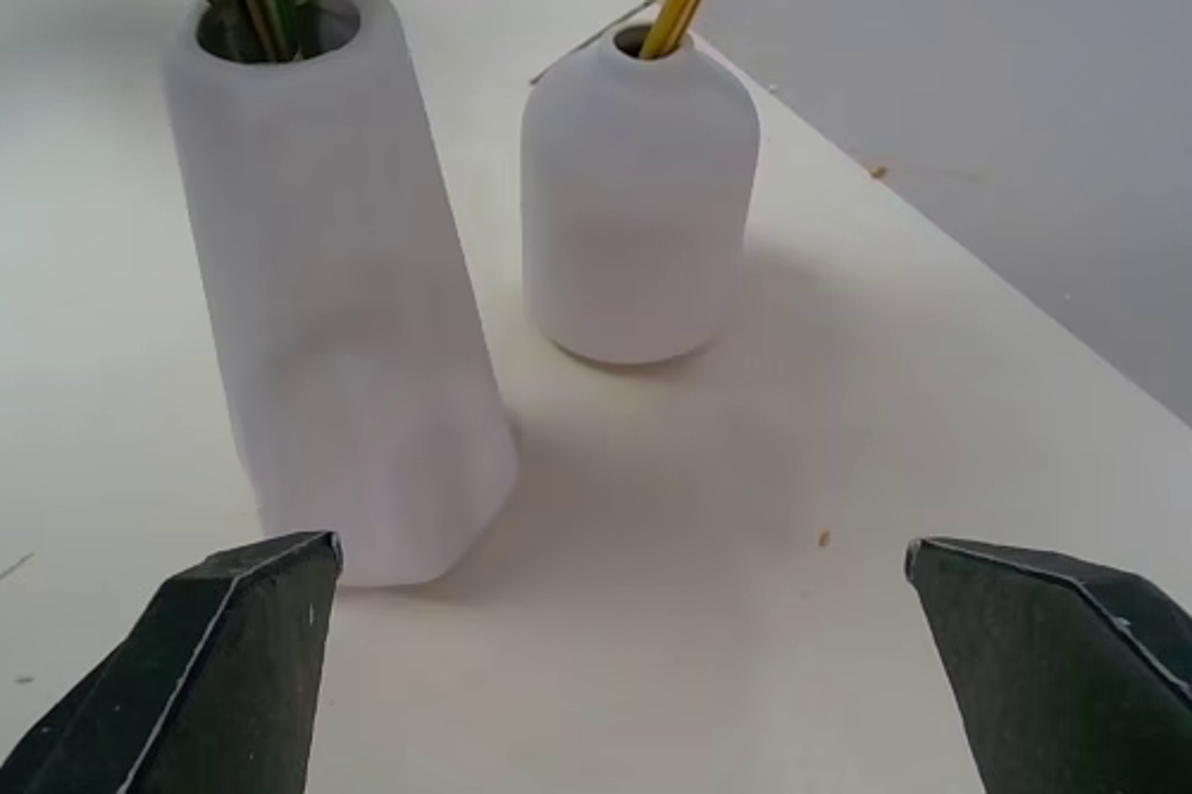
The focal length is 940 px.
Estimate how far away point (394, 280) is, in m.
0.193
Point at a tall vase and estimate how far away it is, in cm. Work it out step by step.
Location: (370, 423)
Edges: (212, 323), (461, 256)
Size in the image = √((461 - 212)² + (323 - 256)²) = 258 px
Actual size ≈ 5.5 cm
Distance = focal length × actual size / size in the image = 940 × 5.5 / 258 = 20.0 cm
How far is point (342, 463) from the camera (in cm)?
22.4
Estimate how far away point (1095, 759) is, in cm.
7.2
